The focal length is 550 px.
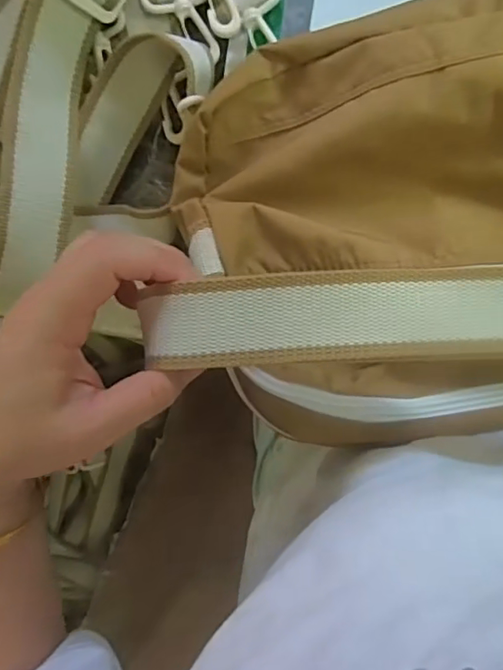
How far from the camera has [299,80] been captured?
289 mm

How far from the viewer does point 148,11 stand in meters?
0.34

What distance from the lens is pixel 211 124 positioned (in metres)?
0.29

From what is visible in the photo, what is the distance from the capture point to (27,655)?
0.29 metres

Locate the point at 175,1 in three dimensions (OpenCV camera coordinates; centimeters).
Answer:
(-4.1, -20.1, 33.2)

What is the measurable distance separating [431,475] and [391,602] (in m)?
0.06

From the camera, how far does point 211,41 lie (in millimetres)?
338

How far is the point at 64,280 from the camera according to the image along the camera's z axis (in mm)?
226

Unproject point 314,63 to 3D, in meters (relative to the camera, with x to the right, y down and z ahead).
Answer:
(0.036, -0.141, 0.280)

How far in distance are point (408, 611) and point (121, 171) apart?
0.969 feet

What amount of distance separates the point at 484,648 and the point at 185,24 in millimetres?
353

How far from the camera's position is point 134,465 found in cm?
84.3

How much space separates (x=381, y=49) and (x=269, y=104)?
65 mm

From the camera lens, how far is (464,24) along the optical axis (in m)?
0.25

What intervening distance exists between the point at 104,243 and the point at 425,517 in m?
0.16

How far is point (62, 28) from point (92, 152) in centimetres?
6.7

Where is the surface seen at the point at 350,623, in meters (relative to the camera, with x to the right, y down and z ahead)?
(0.037, 0.101, 0.193)

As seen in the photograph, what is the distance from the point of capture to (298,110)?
29.3cm
